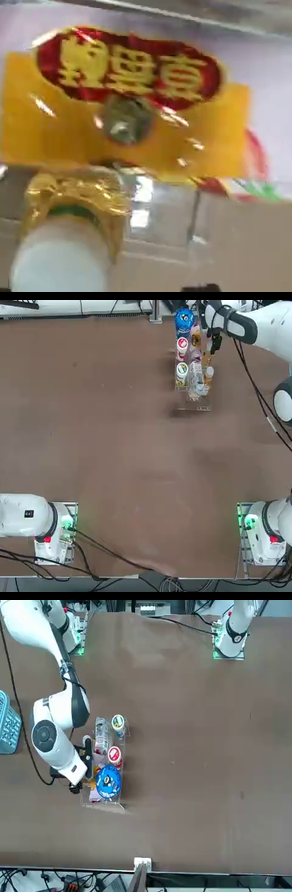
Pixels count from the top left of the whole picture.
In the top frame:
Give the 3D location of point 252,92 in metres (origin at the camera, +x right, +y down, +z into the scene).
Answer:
(0.035, -0.018, 0.133)

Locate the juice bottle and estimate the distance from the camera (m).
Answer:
[59, 274], 0.145 m

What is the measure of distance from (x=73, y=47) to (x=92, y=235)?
76 mm

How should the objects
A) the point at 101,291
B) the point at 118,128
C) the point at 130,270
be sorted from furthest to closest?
the point at 130,270 → the point at 101,291 → the point at 118,128

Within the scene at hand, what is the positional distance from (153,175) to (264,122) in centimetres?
4.1

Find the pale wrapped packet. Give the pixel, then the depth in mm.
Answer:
(282, 119), 134 mm

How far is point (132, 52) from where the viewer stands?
130mm

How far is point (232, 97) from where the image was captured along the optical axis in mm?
131

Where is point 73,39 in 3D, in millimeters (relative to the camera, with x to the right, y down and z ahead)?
(-24, -34, 127)

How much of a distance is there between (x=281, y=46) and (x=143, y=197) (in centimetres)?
19.2

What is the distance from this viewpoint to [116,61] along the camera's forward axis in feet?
0.420

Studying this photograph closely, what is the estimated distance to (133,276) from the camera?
1.047 ft

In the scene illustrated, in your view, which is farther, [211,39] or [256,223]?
[256,223]

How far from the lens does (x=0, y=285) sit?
0.310 m

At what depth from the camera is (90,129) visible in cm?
12.7

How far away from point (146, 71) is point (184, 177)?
38 millimetres

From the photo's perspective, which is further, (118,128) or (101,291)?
(101,291)

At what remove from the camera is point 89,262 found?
149 mm

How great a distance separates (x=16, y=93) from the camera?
12.2 centimetres
